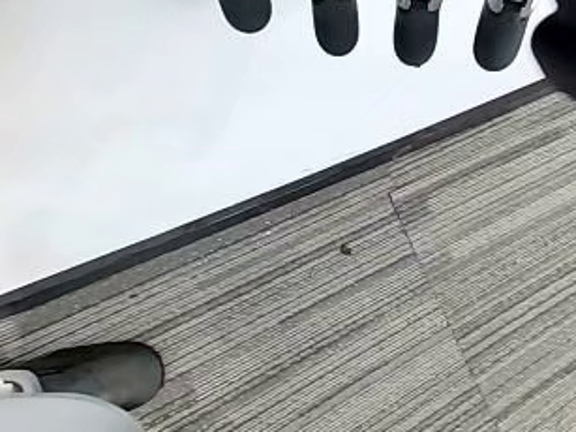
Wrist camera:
(1) Please tell me the depth of the spot at 485,158 as seen from the camera.
Solution: 70.7 cm
(2) Please tell me the depth of the spot at 500,156 as seen from the camera.
Solution: 71.3 cm
(3) Please tell me the depth of the spot at 288,416 as seen from the camera.
Solution: 60.3 cm
(4) Please tell me the depth of the spot at 25,308 as seen from the camera.
Solution: 57.3 cm
